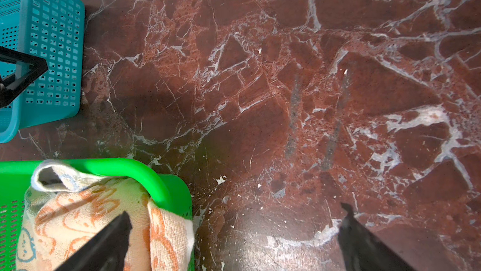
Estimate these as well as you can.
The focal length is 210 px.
**After a vertical flip of this frame, where would the blue basket at (x=49, y=29) appear: right or left?**
left

**Is a small leftward camera yaw a good way to centre the blue basket at (x=49, y=29)?**
yes

